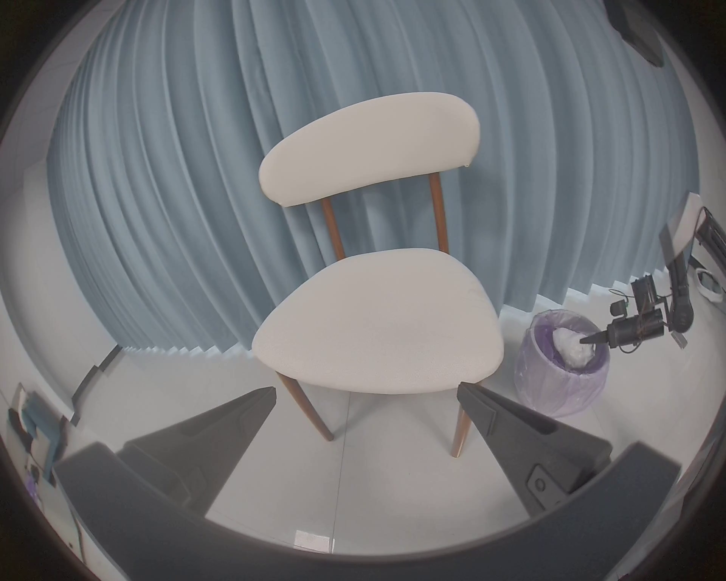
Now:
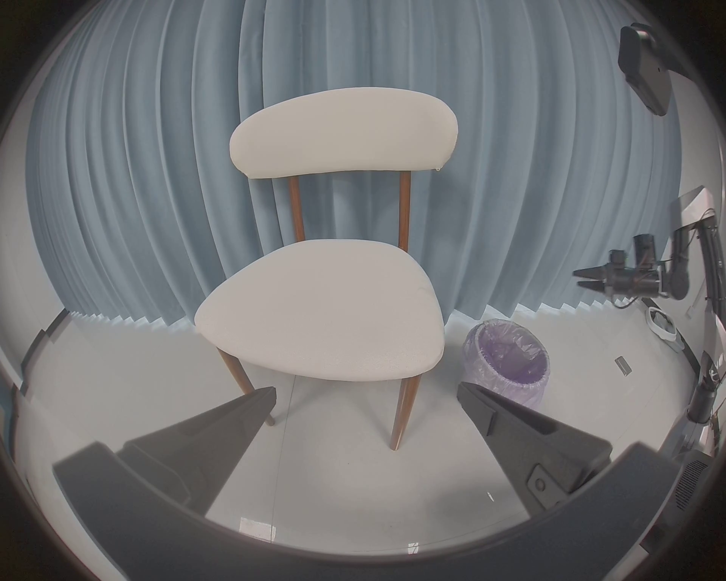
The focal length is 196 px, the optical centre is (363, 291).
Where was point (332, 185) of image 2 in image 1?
[363, 199]
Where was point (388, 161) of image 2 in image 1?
[414, 167]
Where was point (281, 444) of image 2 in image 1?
[340, 459]
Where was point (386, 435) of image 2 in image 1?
[447, 442]
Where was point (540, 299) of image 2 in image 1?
[590, 279]
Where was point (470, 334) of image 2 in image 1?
[526, 328]
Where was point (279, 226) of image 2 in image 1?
[318, 247]
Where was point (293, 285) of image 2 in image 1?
[343, 303]
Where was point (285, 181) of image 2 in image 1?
[318, 204]
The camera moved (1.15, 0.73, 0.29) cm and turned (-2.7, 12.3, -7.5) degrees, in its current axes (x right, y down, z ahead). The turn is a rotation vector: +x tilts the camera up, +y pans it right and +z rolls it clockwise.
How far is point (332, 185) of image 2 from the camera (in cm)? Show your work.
In image 1: (363, 199)
Lens distortion: too large to triangulate
Depth by eye ≈ 51.0 cm
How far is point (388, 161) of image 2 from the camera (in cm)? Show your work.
In image 1: (414, 167)
Lens distortion: too large to triangulate
Depth by eye ≈ 37.6 cm
